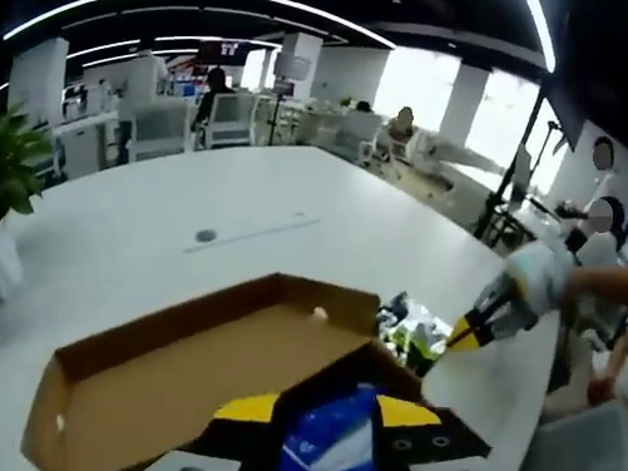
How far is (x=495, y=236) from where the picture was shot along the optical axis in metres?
1.848

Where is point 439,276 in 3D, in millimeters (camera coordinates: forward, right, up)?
(491, 254, -77)

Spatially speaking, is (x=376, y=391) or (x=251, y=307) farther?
(x=251, y=307)

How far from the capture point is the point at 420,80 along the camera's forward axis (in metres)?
4.049

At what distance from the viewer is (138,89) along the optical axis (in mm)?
1701

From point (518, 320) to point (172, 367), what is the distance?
0.390 meters

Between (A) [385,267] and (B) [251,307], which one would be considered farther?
(A) [385,267]

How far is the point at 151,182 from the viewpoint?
24.77 inches

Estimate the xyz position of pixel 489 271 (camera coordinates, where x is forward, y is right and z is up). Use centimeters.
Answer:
(56.3, 44.4, -7.6)

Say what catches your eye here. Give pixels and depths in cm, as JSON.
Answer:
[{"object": "lid", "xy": [184, 360], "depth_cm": 21.4}]

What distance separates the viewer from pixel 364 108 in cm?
322.5

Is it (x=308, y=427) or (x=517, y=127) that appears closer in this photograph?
(x=308, y=427)

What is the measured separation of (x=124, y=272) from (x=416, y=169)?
4.773 metres

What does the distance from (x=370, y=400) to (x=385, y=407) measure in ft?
0.492

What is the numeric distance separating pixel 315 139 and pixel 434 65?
9.476 ft

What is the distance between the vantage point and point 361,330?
0.231m

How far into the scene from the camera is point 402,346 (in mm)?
321

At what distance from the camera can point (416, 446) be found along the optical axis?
53 mm
